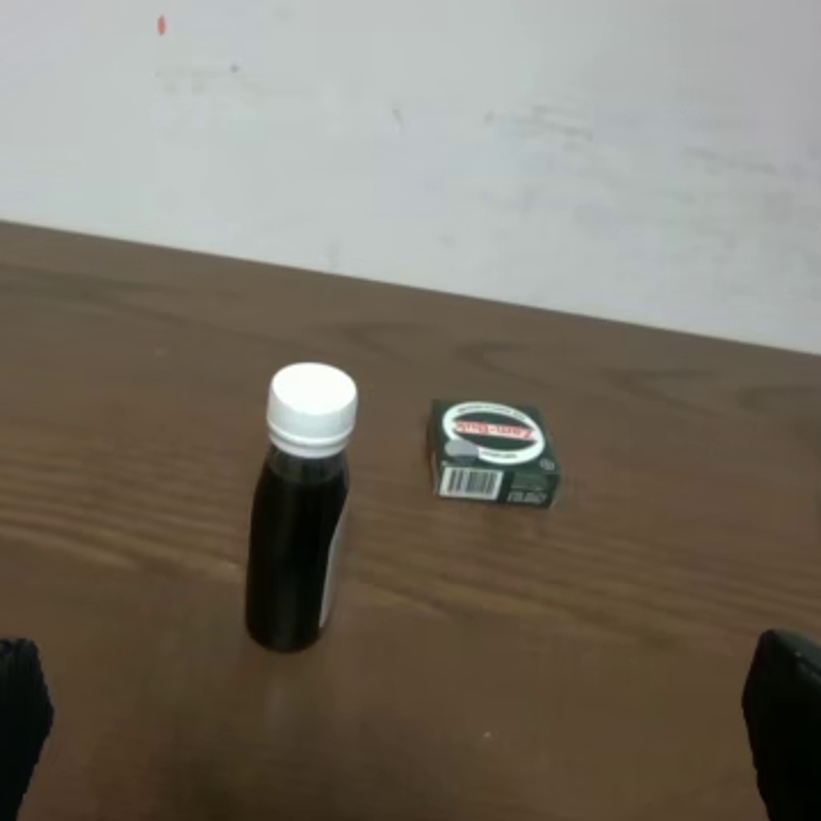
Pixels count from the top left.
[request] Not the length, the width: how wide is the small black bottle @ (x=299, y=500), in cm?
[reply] Just about 3.2 cm.
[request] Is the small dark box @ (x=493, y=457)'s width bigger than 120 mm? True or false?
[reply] false
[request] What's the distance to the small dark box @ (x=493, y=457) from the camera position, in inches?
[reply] Somewhere near 15.0 in.
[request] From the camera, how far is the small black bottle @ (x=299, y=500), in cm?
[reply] 25.8 cm, roughly.
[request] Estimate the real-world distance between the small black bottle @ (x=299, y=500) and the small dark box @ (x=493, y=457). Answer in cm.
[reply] They're about 15.1 cm apart.
